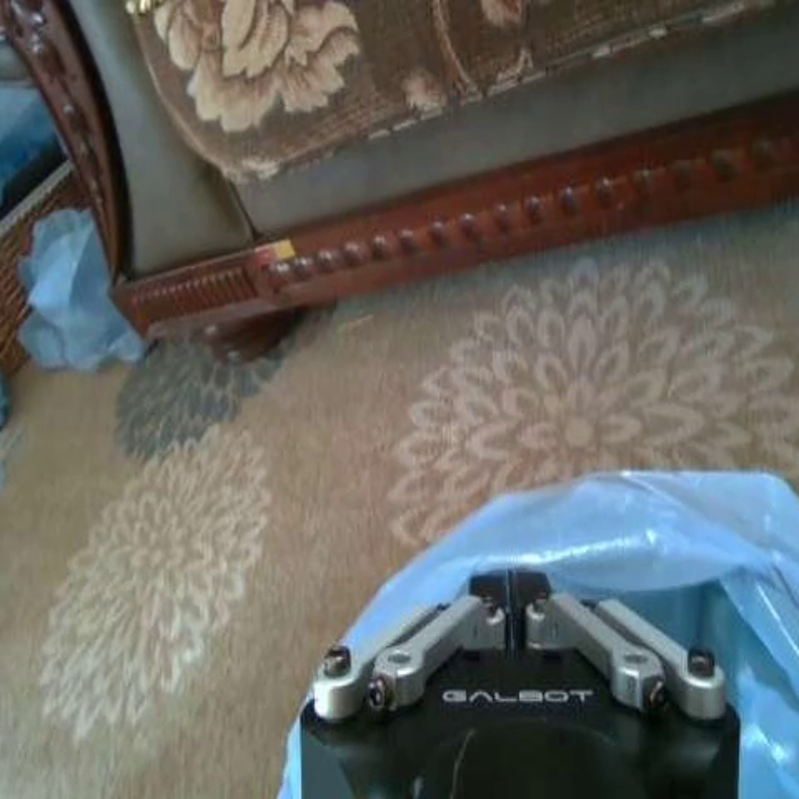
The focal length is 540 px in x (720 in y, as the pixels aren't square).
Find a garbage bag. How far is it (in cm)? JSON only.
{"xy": [75, 328], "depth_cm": 92.4}
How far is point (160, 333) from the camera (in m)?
0.826
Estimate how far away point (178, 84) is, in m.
0.519
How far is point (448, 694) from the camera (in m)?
0.126
